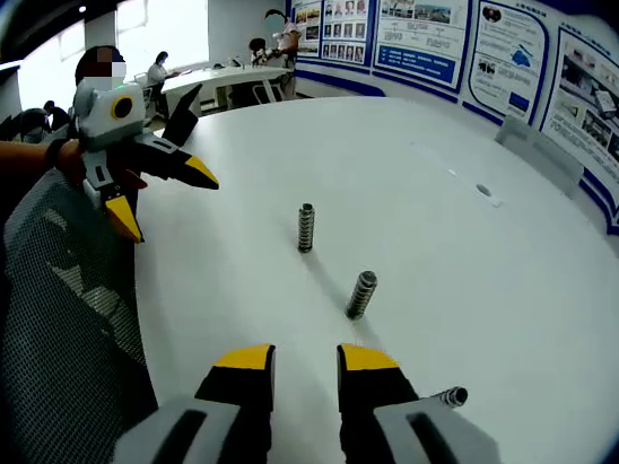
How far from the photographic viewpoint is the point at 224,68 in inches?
94.81

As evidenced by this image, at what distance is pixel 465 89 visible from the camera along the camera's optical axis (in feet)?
4.963

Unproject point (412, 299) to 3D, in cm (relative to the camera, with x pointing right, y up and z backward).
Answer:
(10.4, -6.8, -21.8)

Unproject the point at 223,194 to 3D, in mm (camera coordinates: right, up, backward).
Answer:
(-127, 55, -333)

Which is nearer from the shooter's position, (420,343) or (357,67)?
(420,343)

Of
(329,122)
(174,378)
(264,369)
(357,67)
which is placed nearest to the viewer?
(264,369)

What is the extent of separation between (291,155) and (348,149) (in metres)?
0.117

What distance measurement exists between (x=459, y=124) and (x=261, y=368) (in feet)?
3.486

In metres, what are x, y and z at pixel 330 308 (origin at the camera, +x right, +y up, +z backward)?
(0.019, -0.071, -0.211)

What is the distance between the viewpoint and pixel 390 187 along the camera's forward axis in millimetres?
364

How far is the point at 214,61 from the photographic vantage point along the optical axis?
3.074m

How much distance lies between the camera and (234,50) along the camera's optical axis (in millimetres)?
3093

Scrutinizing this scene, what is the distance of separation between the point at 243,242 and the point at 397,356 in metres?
0.200

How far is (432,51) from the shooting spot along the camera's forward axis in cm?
157.1

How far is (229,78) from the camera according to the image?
1642 millimetres

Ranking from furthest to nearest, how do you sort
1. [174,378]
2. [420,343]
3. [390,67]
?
[390,67] > [420,343] > [174,378]

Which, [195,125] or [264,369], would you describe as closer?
[264,369]

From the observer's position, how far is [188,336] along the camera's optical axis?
180mm

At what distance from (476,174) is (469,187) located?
9.5cm

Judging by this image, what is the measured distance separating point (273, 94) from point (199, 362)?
8.004 ft

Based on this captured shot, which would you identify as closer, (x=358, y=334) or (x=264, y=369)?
(x=264, y=369)

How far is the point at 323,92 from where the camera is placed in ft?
10.756

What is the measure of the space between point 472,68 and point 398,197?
2120 mm
